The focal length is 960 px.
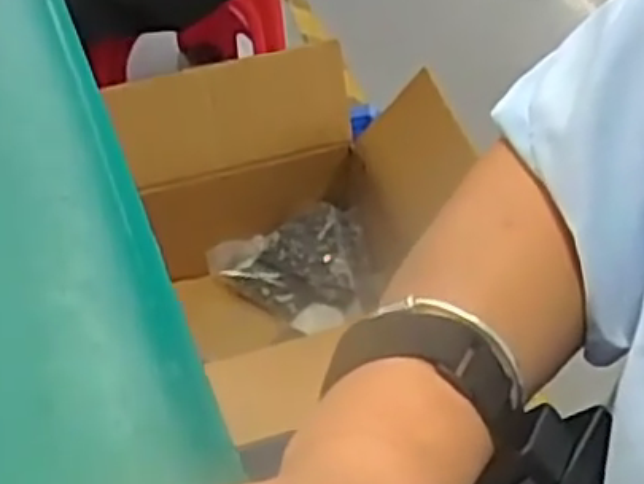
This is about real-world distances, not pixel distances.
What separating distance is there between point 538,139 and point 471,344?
8.5 centimetres

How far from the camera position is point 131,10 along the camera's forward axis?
1027 millimetres

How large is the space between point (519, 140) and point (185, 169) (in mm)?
832

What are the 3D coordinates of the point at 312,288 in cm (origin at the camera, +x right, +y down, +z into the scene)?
(-1.3, 6.0, 121.4)

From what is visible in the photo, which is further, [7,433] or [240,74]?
[240,74]

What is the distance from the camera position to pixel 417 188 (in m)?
1.18

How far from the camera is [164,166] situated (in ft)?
3.75

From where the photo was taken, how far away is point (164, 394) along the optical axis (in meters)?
0.35

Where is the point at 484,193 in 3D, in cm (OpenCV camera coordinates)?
(5.9, -1.8, 35.5)

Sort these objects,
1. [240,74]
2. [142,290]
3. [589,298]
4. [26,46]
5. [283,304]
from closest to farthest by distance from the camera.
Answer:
1. [589,298]
2. [142,290]
3. [26,46]
4. [240,74]
5. [283,304]

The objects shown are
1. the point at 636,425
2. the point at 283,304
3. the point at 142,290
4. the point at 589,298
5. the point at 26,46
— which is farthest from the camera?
the point at 283,304

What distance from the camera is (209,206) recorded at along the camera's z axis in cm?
120.5

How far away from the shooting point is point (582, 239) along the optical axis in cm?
33.1

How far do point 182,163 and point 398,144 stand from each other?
261mm

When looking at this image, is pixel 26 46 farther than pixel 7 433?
Yes

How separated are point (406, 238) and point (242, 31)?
0.56m

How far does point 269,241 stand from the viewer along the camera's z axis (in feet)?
4.09

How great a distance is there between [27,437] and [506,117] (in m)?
0.22

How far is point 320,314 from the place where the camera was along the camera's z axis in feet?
3.96

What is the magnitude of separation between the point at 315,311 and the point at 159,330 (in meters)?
0.84

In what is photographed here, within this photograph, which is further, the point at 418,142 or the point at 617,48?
the point at 418,142

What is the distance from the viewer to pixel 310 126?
1176 mm

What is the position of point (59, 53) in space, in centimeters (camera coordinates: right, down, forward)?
(-12.8, -9.1, 46.9)
